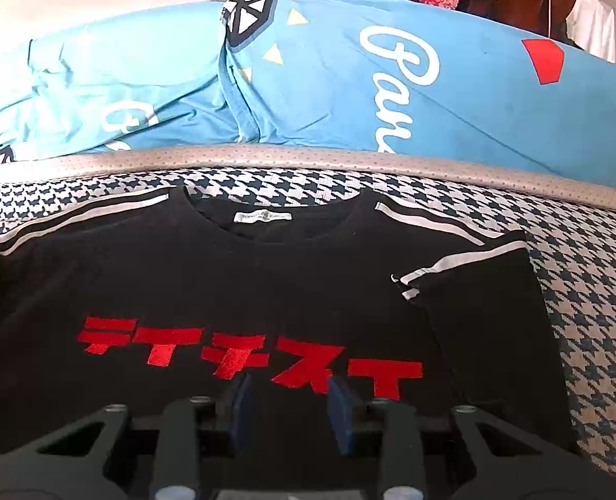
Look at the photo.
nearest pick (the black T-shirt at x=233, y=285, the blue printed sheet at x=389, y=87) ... The black T-shirt
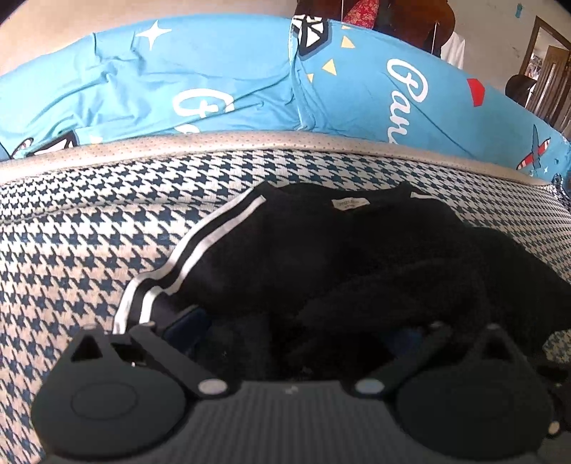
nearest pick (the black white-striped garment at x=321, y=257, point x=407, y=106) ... The black white-striped garment at x=321, y=257
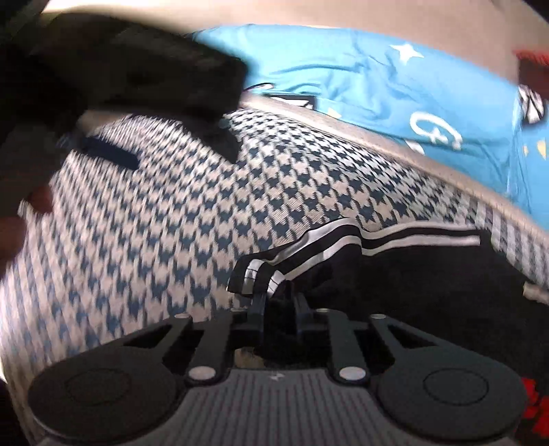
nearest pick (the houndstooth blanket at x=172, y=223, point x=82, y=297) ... Point x=82, y=297
